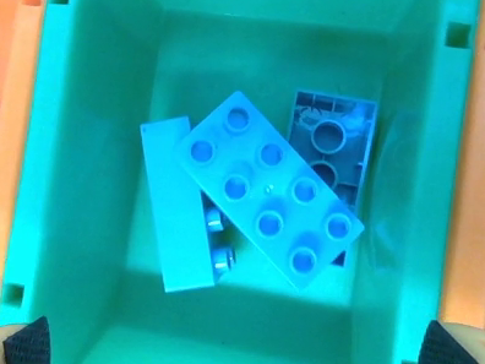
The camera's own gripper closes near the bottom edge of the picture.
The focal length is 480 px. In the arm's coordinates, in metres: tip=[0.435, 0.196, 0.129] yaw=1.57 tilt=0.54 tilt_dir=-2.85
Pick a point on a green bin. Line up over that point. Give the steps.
Green bin: at (102, 112)
Where the gripper would land: (276, 266)
Error right in the picture: about -0.056 m
Error up in the picture: about 0.059 m
Picture right, in the arm's axes = (cos(yaw), sin(yaw)) = (cos(1.57), sin(1.57)) = (0.001, 1.000)
Picture up, in the arm's axes = (-sin(yaw), cos(yaw)) = (-1.000, 0.001)
Move = error right * picture right + error up * picture up = -0.056 * (0.001, 1.000) + 0.059 * (-1.000, 0.001) = (-0.059, -0.056) m
New position = tip + move = (0.435, 0.196) + (-0.059, -0.056) = (0.376, 0.140) m
Distance to move = sqrt((-0.059)^2 + (-0.056)^2) = 0.081 m
Lined up before the move (within 0.02 m)? 0.081 >= 0.02, so no
